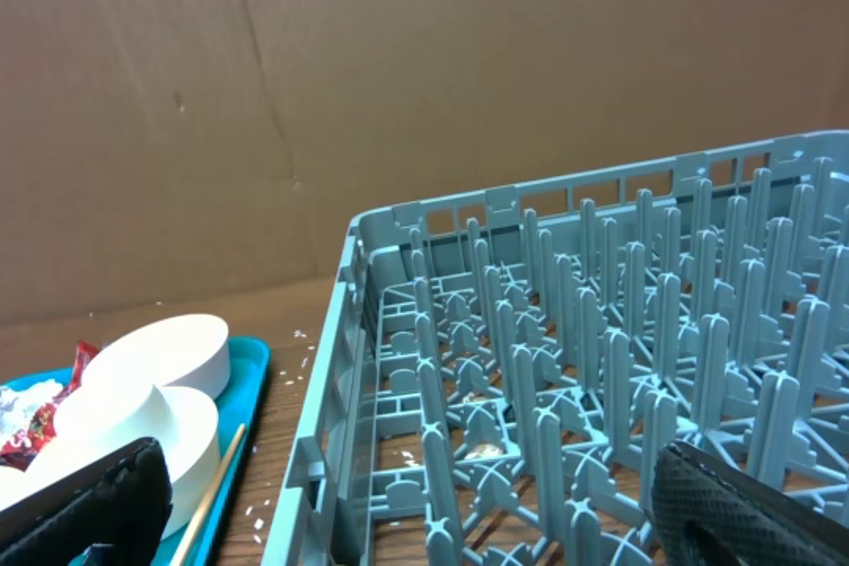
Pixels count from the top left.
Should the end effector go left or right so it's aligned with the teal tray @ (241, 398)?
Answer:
From what I can see, left.
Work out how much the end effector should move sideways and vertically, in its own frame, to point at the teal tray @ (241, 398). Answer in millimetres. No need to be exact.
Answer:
It's 142mm left and 195mm down in the gripper's frame.
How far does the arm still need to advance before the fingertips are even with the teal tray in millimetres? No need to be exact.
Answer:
Looks like 273mm.
